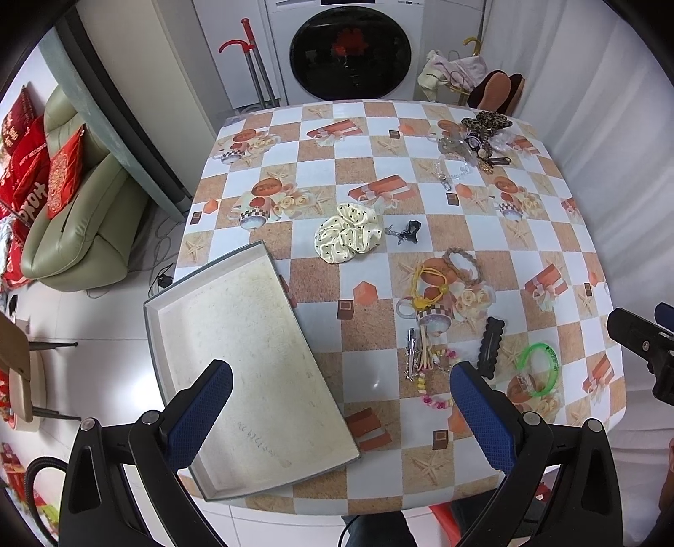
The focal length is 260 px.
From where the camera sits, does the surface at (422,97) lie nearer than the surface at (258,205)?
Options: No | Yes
No
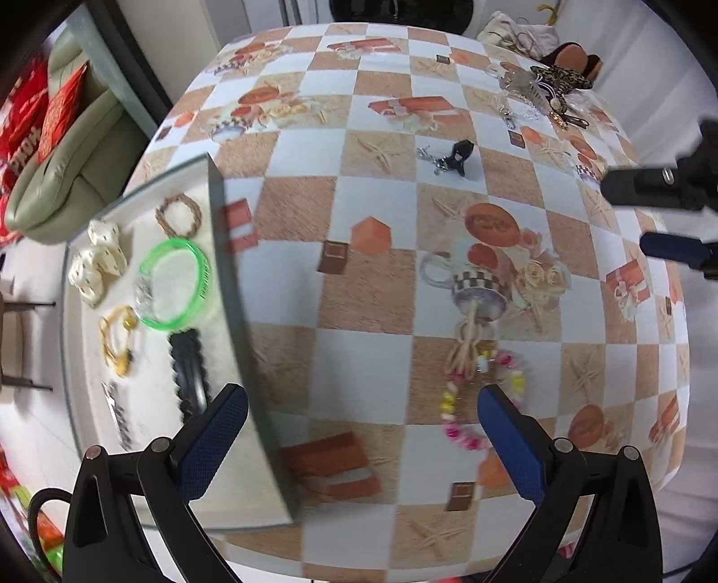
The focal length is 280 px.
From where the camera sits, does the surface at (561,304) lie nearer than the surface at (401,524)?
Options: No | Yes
No
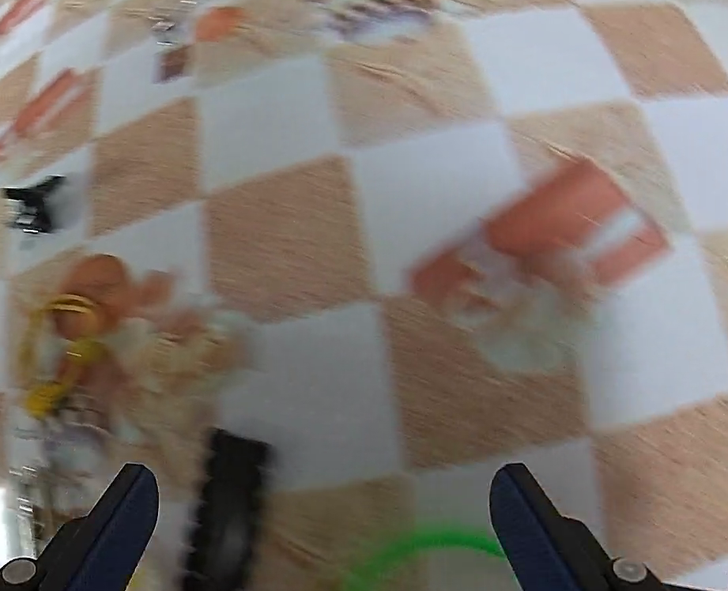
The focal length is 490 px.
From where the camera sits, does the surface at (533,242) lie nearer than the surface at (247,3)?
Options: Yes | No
Yes
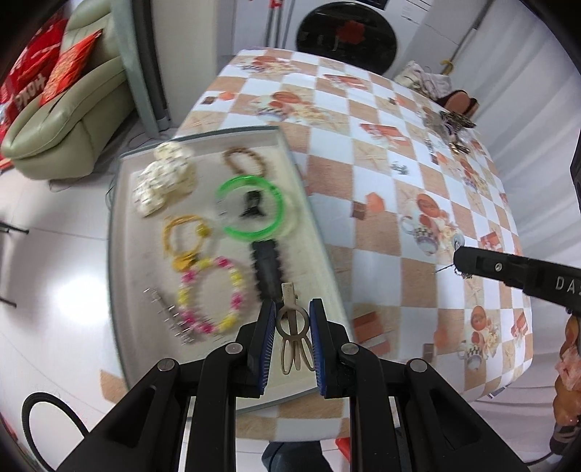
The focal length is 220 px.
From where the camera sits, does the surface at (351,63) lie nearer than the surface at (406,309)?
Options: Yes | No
No
